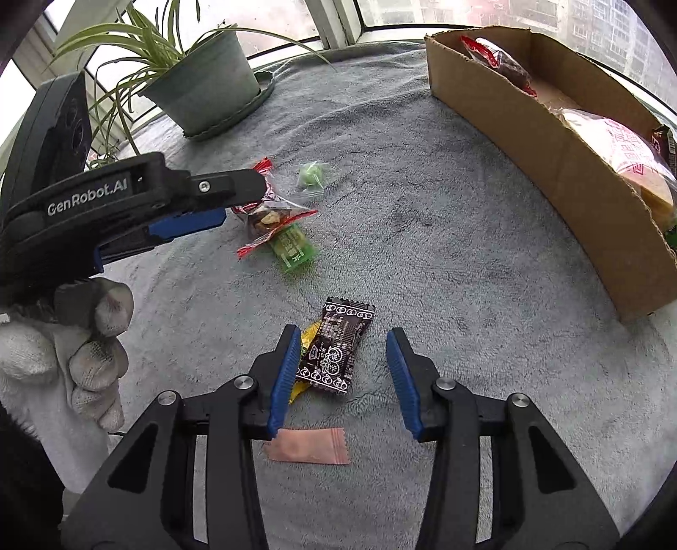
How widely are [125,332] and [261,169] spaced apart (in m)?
0.208

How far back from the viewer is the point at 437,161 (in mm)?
162

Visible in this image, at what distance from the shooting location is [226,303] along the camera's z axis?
16.4 cm

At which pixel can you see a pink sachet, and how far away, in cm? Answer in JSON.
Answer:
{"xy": [309, 446], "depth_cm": 11.2}

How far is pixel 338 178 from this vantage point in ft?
0.588

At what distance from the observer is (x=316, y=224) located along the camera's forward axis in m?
0.168

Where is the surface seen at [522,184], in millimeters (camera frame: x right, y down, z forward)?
(122, -56, 137)

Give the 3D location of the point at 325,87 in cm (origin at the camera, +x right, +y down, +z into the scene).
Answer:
(-1.6, -20.5, 24.5)

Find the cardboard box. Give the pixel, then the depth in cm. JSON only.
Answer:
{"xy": [546, 140], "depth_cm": 9.7}

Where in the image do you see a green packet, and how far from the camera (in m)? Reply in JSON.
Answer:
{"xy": [294, 250], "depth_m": 0.159}

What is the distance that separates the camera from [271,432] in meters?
0.061

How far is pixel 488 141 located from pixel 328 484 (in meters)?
0.247

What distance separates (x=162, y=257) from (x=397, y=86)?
0.285m

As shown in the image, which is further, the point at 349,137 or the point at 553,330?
the point at 349,137

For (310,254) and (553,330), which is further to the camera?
(310,254)

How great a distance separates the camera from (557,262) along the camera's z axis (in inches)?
4.44

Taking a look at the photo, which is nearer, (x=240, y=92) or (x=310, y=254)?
(x=310, y=254)

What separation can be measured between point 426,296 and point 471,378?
4.9 cm

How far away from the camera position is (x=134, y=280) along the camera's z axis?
8.37 inches

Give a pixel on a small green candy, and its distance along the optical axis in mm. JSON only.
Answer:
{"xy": [313, 176], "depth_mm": 176}

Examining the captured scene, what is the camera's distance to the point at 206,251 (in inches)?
7.50

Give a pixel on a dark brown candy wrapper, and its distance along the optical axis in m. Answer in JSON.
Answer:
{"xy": [337, 347], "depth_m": 0.123}
